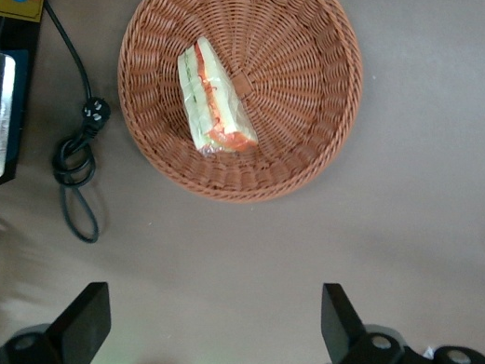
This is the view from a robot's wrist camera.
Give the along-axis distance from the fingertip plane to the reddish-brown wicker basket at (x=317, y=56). 32 centimetres
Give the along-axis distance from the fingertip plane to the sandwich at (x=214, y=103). 25 centimetres
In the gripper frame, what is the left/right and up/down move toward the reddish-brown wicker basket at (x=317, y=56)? right: 11 centimetres, then up: 15 centimetres
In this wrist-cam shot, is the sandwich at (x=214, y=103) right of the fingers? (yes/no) no
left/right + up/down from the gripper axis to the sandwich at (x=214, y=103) left: 2 centimetres, then up: 9 centimetres
